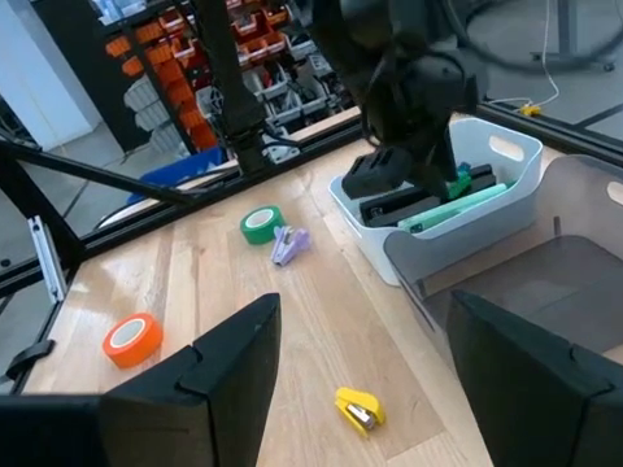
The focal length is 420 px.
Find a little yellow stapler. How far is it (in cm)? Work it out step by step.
Position in the image: (356, 402)
Endpoints: (343, 386), (375, 425)
Size in pixels = √((375 - 343)² + (425 - 386)²) = 50 px
Real size ≈ 3.7 cm
Depth = focal length · real size / size in pixels = 420 · 3.7 / 50 = 31.1 cm
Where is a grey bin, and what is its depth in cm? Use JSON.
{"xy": [596, 266], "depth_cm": 35.8}
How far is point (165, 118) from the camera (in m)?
2.718
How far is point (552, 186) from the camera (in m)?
0.376
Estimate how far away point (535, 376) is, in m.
0.069
